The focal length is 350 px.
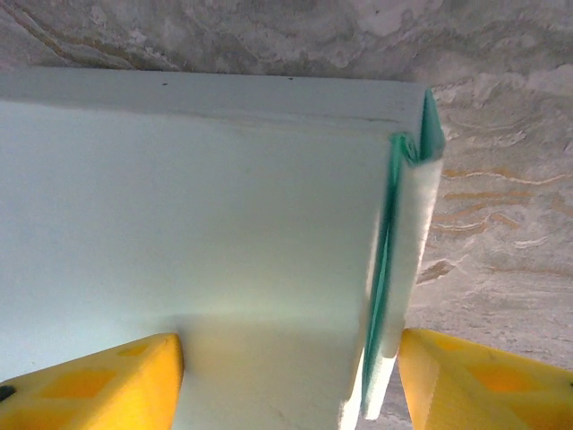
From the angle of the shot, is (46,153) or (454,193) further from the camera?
(454,193)

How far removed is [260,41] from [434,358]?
9.3 cm

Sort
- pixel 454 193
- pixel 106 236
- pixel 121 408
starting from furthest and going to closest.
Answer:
pixel 454 193 → pixel 106 236 → pixel 121 408

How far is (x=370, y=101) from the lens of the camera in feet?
0.25

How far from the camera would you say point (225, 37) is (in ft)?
0.34

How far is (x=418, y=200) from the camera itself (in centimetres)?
6.6

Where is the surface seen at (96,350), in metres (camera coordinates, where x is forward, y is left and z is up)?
(0.104, 0.057, -0.041)

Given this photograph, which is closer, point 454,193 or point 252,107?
point 252,107

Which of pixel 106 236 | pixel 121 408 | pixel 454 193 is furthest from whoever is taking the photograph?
pixel 454 193

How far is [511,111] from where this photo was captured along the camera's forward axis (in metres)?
0.09

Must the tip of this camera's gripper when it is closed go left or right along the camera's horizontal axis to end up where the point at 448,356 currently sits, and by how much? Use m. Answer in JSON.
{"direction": "right", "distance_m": 0.033}

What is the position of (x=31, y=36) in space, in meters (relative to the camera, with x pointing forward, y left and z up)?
(0.131, 0.097, 0.068)

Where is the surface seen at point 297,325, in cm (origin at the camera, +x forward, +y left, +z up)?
(8.2, -0.2, -2.6)

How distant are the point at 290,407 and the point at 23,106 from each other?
0.323ft

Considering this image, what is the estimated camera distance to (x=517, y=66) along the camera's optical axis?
8.2cm

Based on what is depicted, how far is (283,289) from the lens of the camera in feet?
0.26

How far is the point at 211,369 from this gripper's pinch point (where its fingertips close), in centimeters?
2.2

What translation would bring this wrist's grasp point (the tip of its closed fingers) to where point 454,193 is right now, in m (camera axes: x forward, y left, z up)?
(0.013, -0.050, 0.042)

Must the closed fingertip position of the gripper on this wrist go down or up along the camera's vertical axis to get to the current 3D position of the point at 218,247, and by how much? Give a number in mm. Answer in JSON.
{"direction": "up", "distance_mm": 28}

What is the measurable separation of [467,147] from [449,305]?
66 millimetres

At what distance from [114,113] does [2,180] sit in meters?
0.04

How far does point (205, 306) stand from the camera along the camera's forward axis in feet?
0.28

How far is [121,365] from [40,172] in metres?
0.05

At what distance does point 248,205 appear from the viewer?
73mm

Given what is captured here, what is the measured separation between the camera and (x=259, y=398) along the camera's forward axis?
0.09 metres

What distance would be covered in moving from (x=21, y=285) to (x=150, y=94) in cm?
6.9

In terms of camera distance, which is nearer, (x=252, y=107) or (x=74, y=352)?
(x=252, y=107)
